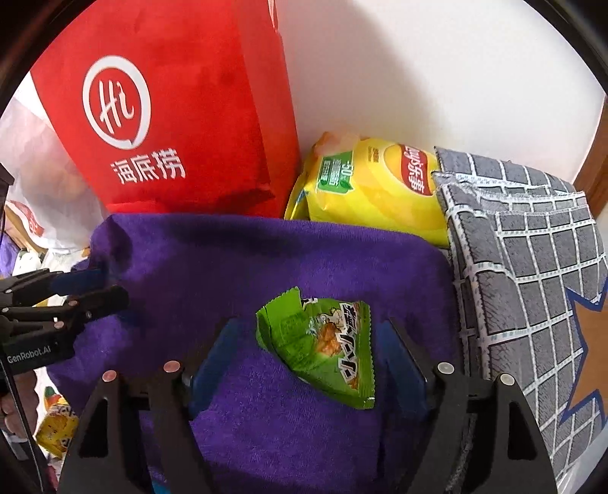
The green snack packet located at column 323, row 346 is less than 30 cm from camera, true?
Yes.
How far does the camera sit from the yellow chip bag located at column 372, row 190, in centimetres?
17.6
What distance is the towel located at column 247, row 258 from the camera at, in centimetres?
19.0
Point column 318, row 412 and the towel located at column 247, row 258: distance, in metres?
0.130
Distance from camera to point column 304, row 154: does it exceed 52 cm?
No.
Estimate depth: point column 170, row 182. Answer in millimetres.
160
